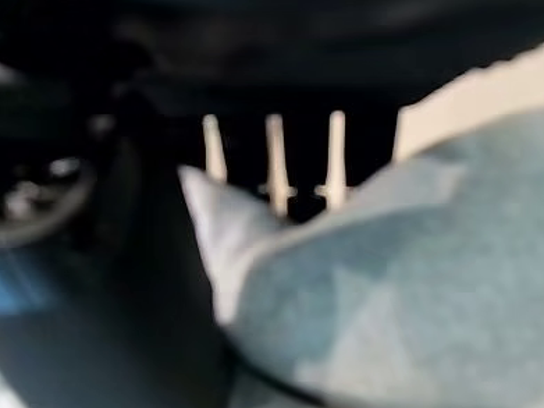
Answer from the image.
(1) In this picture, how far from the camera is point (512,240) in meters? A rough figure will do.
Solution: 0.10
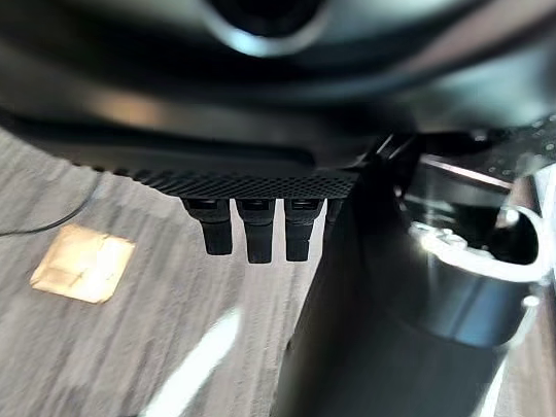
(2) In this picture, how far from the camera is point (230,405) in meters? A rough figure will do.
Solution: 0.52
